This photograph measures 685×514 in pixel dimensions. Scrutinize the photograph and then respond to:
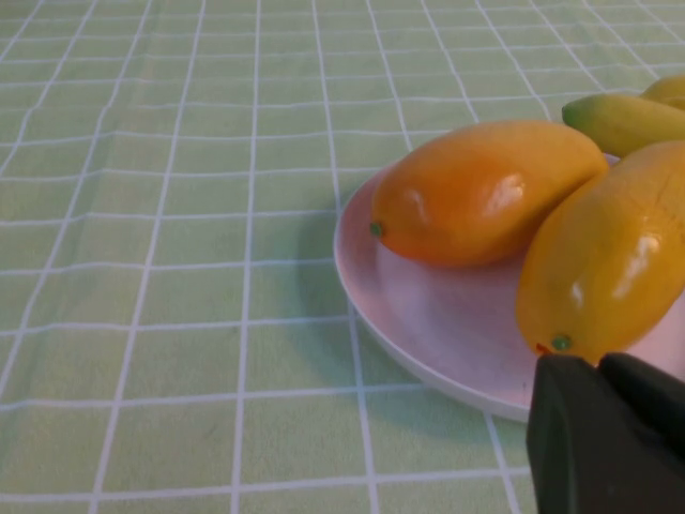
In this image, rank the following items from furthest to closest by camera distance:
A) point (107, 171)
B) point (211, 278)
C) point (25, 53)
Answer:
point (25, 53) → point (107, 171) → point (211, 278)

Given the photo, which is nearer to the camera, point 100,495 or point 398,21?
point 100,495

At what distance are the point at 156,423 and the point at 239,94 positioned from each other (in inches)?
10.69

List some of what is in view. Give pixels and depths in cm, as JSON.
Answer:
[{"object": "pink plate", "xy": [428, 322], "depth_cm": 29.2}]

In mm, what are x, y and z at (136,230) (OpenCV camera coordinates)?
(-107, -22, 344)

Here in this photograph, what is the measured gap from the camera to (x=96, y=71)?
48.0 centimetres

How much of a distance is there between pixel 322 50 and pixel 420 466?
0.36 m

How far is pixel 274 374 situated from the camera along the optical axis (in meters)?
0.27

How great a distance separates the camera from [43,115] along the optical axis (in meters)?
0.43

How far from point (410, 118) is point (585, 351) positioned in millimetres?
246

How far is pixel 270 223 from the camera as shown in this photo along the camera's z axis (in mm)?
349

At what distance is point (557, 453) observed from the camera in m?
0.10

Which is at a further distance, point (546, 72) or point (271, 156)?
point (546, 72)

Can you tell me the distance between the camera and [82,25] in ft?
1.78

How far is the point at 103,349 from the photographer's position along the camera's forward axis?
0.28 m

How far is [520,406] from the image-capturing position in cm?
24.3

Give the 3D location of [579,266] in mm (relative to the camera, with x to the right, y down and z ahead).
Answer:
(86, -2, 232)

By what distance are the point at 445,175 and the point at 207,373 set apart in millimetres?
133
